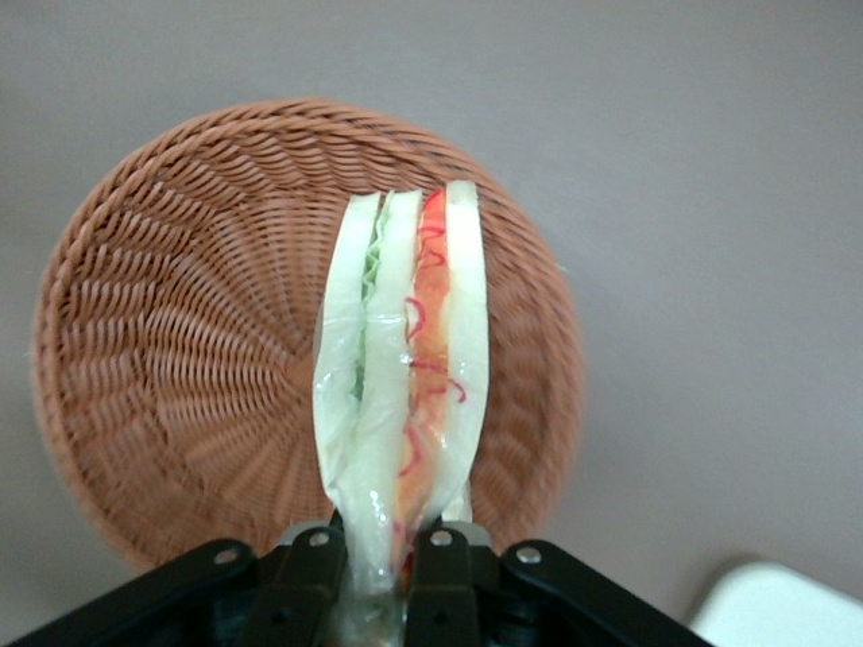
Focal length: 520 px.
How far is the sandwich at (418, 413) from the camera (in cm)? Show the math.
Actual size ≈ 4.6 cm
Endpoints: (313, 413), (484, 413)
Size in pixels = 484 - 313 = 171 px
Distance from the camera = focal length * actual size / size in pixels = 520 * 4.6 / 171 = 14.0 cm
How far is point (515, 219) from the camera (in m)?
0.255
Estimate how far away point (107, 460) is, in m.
0.300
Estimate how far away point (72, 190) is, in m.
0.317
